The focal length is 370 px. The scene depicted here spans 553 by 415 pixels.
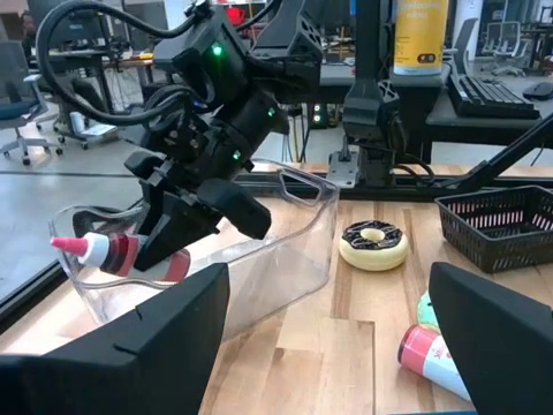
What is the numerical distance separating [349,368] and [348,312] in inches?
2.65

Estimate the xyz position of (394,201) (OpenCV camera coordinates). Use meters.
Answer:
(0.190, -0.010, 0.589)

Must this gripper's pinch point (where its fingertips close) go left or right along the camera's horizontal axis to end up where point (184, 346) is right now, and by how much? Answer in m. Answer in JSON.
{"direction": "left", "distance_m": 0.035}

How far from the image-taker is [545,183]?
1.872 feet

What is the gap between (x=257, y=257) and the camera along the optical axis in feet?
1.081

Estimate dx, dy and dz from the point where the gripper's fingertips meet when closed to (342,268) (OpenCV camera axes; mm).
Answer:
(62, 52, 329)

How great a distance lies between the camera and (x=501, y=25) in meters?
4.304

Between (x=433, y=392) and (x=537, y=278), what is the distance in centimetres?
21.0

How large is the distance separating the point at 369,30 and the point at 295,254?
334 millimetres

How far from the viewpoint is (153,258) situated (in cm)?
33.5

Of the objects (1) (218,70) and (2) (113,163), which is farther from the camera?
(2) (113,163)

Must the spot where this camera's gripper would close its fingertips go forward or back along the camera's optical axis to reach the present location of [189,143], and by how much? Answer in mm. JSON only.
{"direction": "forward", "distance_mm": 216}

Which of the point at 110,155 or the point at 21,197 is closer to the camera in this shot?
the point at 21,197

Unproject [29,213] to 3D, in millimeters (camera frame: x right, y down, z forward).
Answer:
(-1812, 48, 2824)

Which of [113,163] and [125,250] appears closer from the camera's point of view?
[125,250]

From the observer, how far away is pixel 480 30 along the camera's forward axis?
435.1 cm

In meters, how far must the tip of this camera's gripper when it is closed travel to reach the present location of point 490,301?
0.044

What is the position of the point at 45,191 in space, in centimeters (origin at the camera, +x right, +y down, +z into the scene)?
(-193.1, -12.9, 321.8)

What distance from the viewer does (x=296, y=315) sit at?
37.2 cm

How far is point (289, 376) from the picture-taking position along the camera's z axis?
306 millimetres

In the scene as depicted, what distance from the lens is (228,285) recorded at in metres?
0.107

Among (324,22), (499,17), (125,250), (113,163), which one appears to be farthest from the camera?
(499,17)

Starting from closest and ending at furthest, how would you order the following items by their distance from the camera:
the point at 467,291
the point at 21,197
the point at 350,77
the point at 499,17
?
the point at 467,291
the point at 350,77
the point at 21,197
the point at 499,17

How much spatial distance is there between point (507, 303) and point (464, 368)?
2.1 cm

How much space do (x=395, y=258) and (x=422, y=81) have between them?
54.0cm

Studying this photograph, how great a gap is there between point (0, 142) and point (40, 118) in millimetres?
558

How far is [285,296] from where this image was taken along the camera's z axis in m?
0.375
